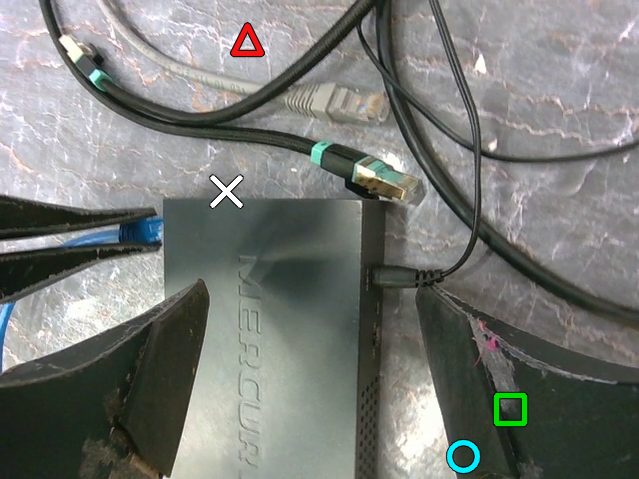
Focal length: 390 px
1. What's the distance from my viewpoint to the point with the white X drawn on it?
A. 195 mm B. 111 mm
A. 195 mm
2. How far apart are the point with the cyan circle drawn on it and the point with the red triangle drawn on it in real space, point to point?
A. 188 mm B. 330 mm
A. 188 mm
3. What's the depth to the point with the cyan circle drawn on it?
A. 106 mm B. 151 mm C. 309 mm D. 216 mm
A. 106 mm
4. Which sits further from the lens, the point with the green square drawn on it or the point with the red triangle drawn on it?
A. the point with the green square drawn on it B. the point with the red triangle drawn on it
B. the point with the red triangle drawn on it
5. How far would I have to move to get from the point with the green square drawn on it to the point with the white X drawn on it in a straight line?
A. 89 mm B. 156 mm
B. 156 mm
